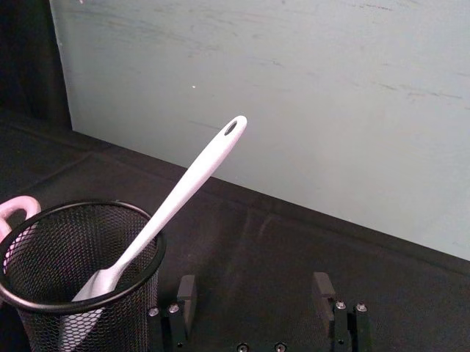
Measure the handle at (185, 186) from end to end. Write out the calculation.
True size ~ 13.0 cm
Edges: (117, 268), (245, 117)
Size in the image = sqrt((245 - 117)**2 + (268 - 117)**2) = 198 px
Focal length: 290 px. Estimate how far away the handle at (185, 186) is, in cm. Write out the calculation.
Distance = focal length * true size / size in the image = 290 * 13.0 / 198 = 19.0 cm
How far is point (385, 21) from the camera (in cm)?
52.7
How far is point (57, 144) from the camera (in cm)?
45.0
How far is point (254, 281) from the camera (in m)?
0.304
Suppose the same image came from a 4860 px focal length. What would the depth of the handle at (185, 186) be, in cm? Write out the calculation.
Distance = focal length * true size / size in the image = 4860 * 13.0 / 198 = 319.1 cm
